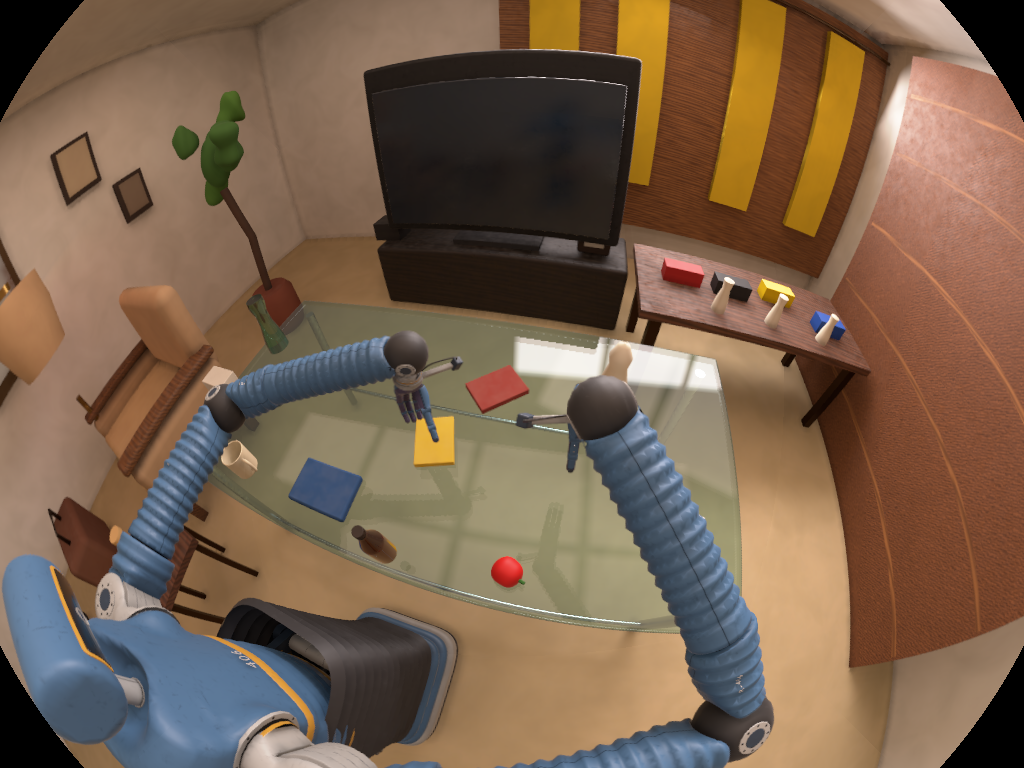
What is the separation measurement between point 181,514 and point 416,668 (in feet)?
2.631

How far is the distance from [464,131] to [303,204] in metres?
2.985

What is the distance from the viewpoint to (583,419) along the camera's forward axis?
0.381m

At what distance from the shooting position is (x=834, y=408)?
1.639 metres

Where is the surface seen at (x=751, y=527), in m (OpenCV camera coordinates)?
(1.260, 0.755, 1.411)

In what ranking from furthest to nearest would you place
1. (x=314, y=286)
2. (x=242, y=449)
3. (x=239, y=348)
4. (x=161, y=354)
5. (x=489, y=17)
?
(x=314, y=286), (x=239, y=348), (x=489, y=17), (x=161, y=354), (x=242, y=449)

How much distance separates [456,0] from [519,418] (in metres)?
3.338

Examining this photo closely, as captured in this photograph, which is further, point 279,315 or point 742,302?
point 279,315

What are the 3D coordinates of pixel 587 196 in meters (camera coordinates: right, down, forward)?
(0.432, -1.072, 1.753)

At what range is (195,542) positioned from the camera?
2.902 feet

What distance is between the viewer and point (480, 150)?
1668 millimetres

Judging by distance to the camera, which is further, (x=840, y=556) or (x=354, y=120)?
(x=354, y=120)

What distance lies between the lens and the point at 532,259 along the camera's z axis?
6.903 ft

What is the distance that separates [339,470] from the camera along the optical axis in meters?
0.855

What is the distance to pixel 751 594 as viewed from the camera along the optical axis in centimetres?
118.2

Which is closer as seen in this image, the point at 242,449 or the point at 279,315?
the point at 242,449

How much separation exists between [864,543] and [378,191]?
16.197 ft

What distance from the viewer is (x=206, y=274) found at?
94.85 inches

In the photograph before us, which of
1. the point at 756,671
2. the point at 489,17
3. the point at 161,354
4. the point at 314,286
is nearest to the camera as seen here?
the point at 756,671

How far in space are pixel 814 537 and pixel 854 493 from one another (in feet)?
1.312

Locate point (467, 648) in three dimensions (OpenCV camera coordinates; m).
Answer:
(-0.184, 1.096, 1.138)

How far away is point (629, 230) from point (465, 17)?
8.060 ft

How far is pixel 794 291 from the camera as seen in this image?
5.650ft
